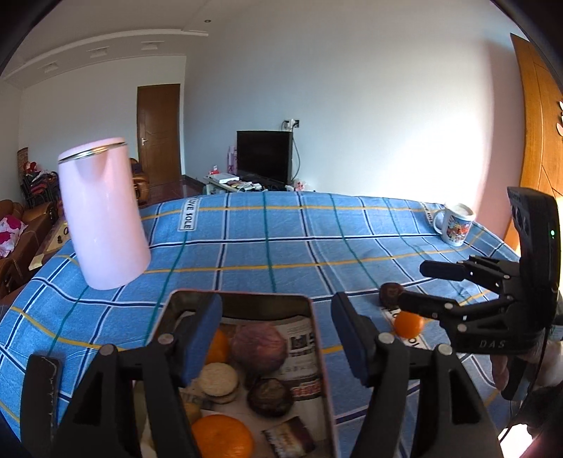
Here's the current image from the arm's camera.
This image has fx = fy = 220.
Question: Compute the depth of the point at x=125, y=245 in camera coordinates. I need it in m. Tell me briefly.
Answer: Estimated at 0.266 m.

Question: Range to the point at x=357, y=387? I need it in m. Tell me briefly.
Answer: Depth: 0.160 m.

Question: Need the closer of the point at x=343, y=185 and the point at x=372, y=241 to the camera. Answer in a sentence.
Answer: The point at x=372, y=241 is closer to the camera.

